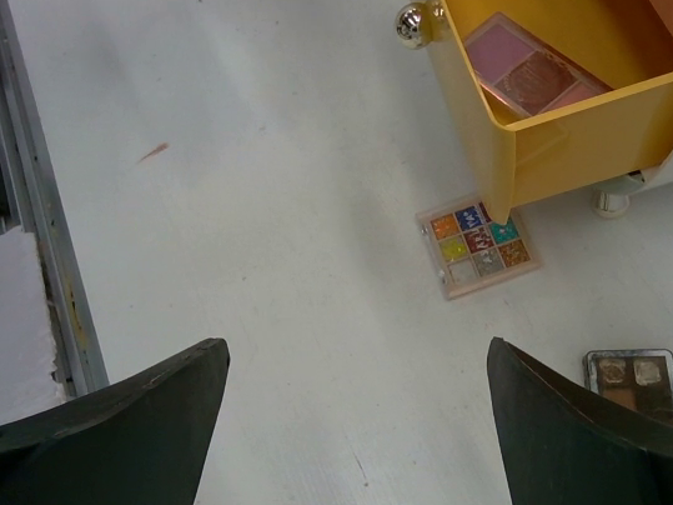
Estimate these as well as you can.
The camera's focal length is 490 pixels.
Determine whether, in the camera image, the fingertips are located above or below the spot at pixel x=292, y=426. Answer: Above
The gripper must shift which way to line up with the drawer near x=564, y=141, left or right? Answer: Right
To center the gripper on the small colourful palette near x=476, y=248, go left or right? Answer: Right
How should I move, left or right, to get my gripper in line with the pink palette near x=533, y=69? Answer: Right
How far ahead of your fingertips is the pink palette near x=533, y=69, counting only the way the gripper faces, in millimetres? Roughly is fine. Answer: Around 191 millimetres
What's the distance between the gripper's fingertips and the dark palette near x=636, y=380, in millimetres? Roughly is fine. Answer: Around 231 millimetres
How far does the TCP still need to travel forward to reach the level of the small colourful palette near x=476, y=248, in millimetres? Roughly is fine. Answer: Around 172 millimetres
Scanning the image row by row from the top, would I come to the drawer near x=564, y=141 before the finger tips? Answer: Yes
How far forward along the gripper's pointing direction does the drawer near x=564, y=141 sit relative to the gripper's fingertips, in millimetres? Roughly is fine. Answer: Around 99 millimetres
